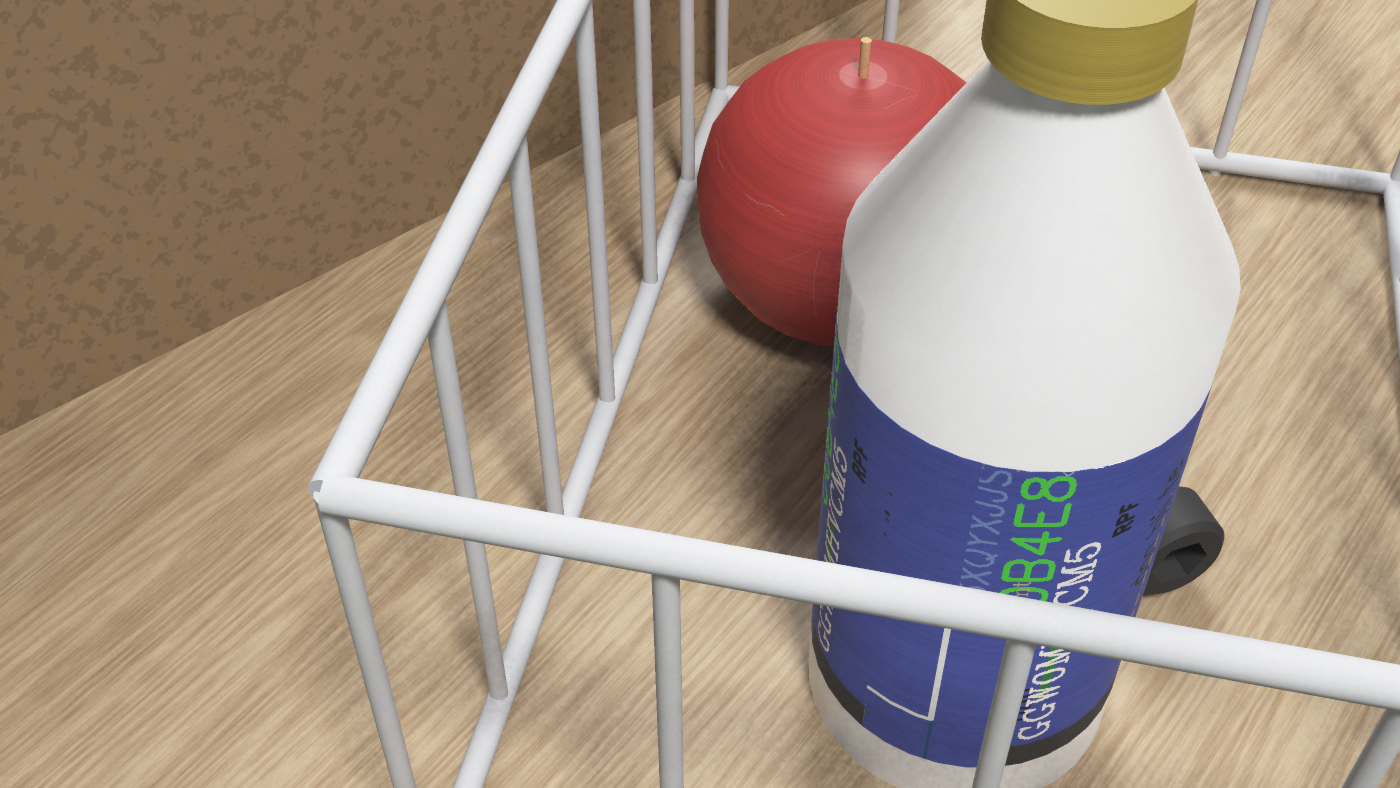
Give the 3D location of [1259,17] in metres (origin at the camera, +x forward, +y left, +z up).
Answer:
(0.447, -0.154, 0.104)

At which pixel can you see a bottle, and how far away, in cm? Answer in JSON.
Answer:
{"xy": [1017, 380], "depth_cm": 25.2}

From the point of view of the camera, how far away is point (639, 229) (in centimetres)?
47.1

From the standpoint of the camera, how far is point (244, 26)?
1.293 feet

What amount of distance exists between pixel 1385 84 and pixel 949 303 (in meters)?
0.331

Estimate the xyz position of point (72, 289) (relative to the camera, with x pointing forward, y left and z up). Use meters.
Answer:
(0.405, 0.156, 0.026)

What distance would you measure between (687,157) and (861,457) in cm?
20.0

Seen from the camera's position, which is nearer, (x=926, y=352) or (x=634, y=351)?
(x=926, y=352)

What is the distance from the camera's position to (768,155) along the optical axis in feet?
1.283

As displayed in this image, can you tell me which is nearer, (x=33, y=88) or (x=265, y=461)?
(x=33, y=88)

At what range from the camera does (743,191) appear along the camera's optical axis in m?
0.395

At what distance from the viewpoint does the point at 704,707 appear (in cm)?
36.0

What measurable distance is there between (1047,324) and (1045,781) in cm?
13.5

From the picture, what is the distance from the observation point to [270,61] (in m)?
0.405

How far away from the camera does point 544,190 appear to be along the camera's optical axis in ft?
1.584

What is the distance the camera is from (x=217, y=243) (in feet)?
1.400

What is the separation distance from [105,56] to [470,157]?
0.119 metres
